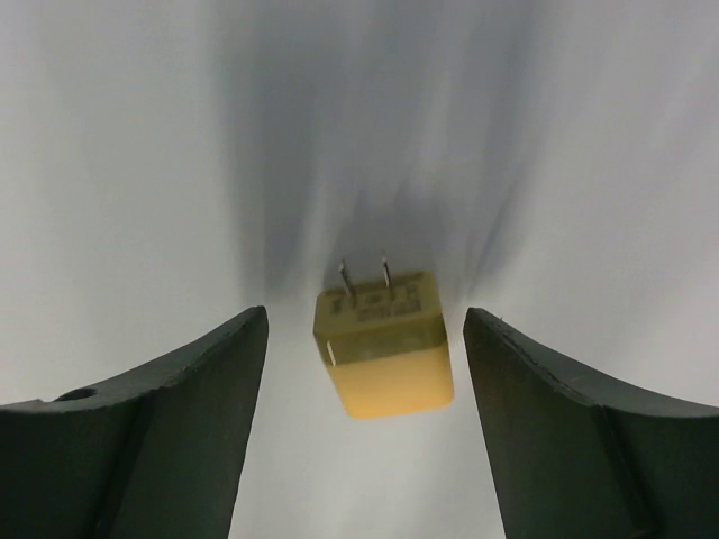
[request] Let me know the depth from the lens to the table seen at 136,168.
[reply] Around 144 mm.
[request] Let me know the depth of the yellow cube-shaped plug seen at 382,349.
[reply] Around 132 mm.
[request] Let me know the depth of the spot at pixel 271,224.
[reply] Around 156 mm.
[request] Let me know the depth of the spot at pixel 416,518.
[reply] Around 266 mm.
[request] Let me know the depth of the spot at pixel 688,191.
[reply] Around 155 mm.
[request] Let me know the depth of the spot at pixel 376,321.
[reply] Around 132 mm.
